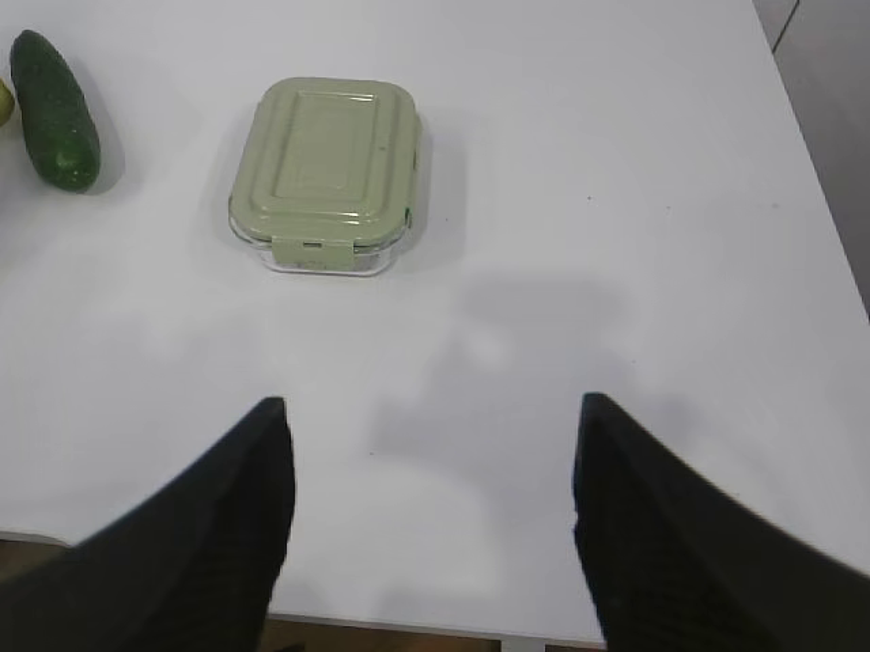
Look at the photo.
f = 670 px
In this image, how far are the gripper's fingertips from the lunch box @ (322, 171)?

29.5 cm

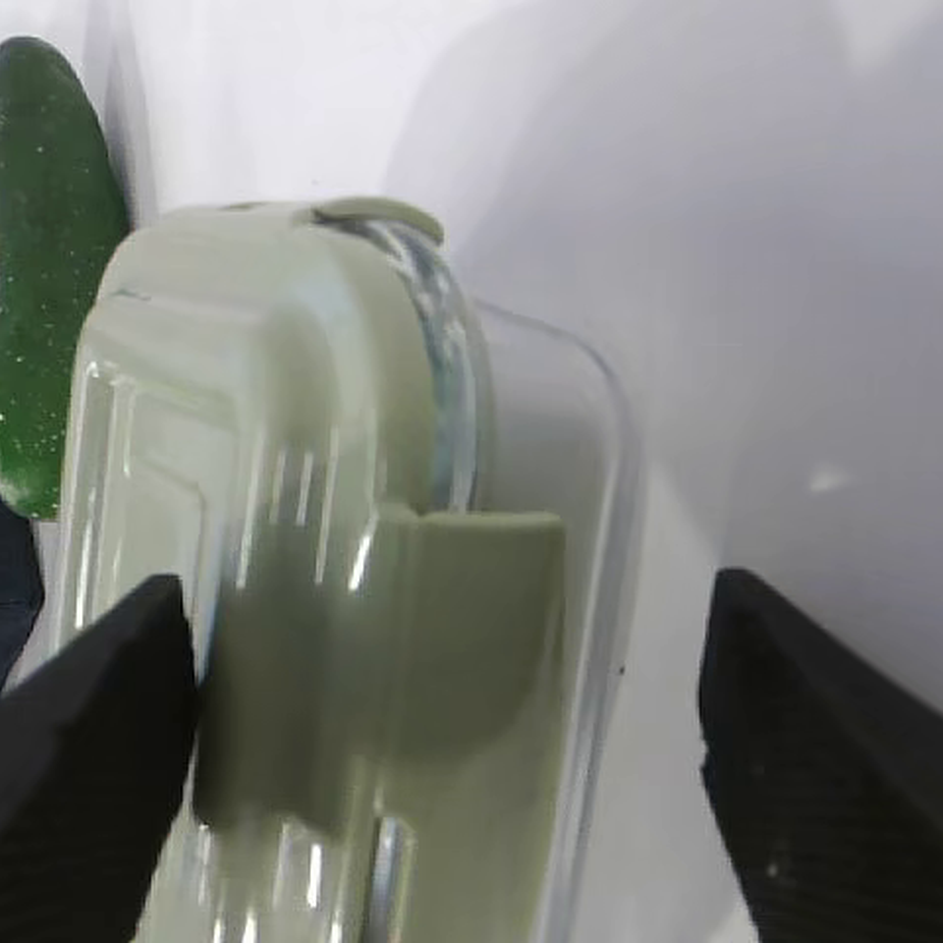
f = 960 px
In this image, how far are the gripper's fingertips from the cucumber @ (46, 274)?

22.5 cm

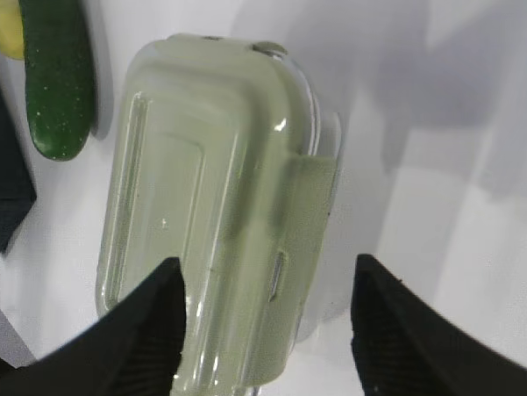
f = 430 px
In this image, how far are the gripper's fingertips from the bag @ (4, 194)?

33.3 cm

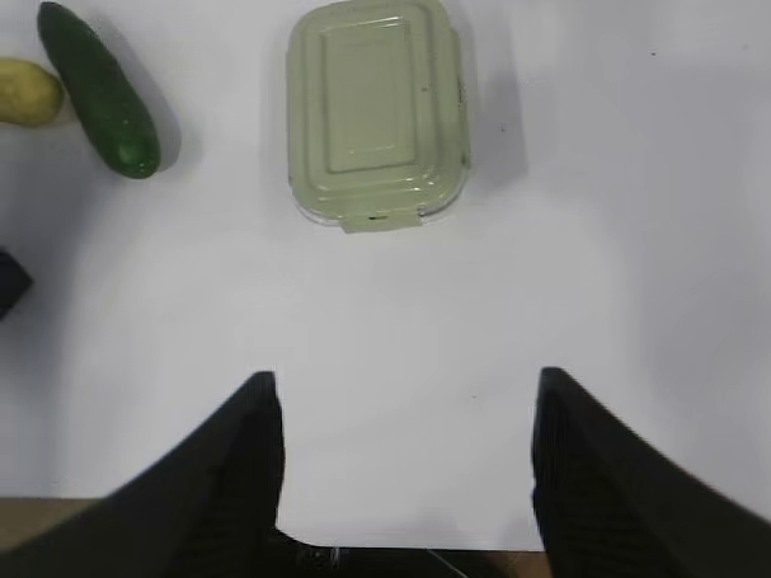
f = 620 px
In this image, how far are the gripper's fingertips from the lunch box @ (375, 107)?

26.8 cm

